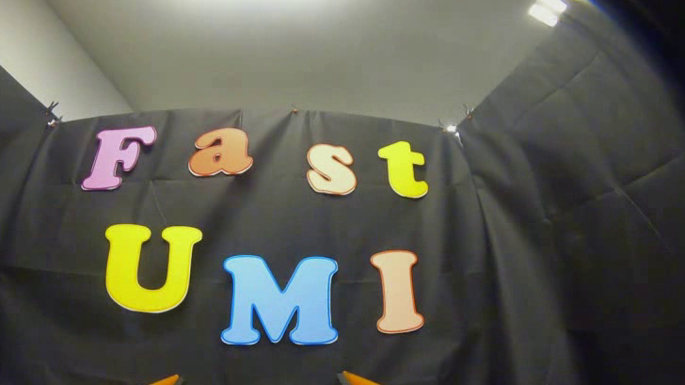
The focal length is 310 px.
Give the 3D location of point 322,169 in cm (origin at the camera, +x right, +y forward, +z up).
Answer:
(-7.1, 111.5, 9.4)

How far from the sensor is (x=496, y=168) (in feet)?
3.667

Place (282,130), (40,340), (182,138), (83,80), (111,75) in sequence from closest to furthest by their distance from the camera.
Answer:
(40,340), (182,138), (282,130), (83,80), (111,75)

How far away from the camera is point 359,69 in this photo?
2241mm

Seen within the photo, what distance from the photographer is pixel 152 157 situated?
3.108 ft

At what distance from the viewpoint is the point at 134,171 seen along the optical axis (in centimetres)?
89.5

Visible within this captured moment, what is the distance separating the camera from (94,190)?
0.793 m

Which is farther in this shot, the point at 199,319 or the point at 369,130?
the point at 369,130

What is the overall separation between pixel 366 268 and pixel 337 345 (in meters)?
0.291

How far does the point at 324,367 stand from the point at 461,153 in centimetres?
113.3

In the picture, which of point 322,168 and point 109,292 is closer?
point 109,292

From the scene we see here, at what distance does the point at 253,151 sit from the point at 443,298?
2.957 ft

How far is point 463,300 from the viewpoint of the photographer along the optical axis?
3.066 feet

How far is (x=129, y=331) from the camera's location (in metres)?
0.632

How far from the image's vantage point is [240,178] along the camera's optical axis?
39.92 inches

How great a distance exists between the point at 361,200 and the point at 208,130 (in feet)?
2.162

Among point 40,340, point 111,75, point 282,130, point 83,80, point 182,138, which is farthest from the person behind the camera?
point 111,75

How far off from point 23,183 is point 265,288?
1041 mm

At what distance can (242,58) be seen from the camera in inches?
81.39

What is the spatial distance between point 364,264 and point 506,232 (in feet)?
1.789

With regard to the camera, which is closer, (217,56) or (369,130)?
(369,130)

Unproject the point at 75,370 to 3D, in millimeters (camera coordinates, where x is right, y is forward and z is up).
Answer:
(-779, 483, -586)

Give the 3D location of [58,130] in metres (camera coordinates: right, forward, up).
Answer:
(-1.127, 0.835, 0.392)
